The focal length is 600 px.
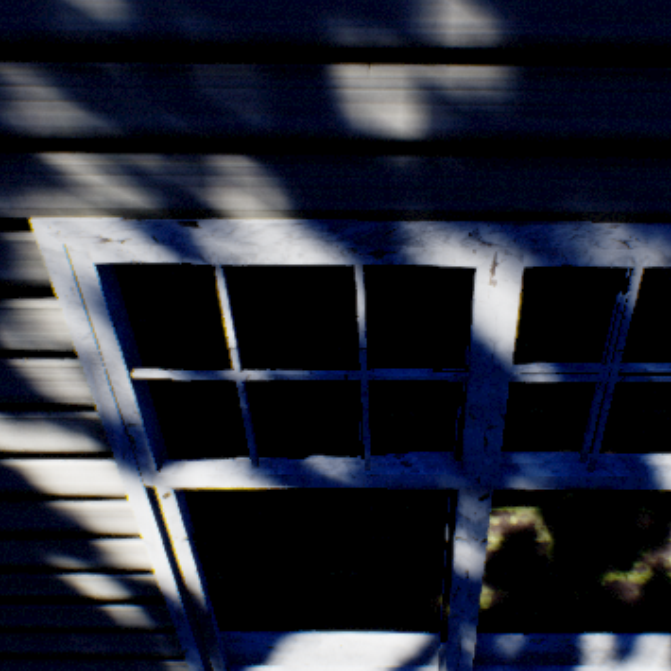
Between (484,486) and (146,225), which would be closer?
(146,225)

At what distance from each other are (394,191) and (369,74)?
0.75ft

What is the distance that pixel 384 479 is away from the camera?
1671mm

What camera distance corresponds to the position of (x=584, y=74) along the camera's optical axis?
1048 millimetres

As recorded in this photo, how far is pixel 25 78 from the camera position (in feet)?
3.90

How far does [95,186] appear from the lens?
1.29m

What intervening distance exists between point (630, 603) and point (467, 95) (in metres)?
3.49

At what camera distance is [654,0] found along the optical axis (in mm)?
968

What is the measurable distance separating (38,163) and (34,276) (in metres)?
0.27

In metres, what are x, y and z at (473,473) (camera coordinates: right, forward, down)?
(0.39, 1.63, 0.38)

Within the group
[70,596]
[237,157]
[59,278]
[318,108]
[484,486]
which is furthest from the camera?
[70,596]

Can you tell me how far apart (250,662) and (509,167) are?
2.33 metres

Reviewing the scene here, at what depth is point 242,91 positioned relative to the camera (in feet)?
3.77

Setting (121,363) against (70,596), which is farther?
(70,596)

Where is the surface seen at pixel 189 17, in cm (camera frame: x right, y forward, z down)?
(-25, 109, -56)

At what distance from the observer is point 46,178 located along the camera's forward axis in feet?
4.25

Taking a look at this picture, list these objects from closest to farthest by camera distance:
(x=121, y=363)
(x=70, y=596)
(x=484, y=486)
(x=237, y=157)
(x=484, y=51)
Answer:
(x=484, y=51)
(x=237, y=157)
(x=121, y=363)
(x=484, y=486)
(x=70, y=596)

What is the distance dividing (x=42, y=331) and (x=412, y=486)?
1.01 meters

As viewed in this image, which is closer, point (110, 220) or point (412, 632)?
point (110, 220)

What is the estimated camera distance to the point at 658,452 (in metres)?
4.42

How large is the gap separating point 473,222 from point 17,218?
0.95 m

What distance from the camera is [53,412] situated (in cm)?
166

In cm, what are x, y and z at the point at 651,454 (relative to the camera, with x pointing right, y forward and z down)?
(245, 441, 92)
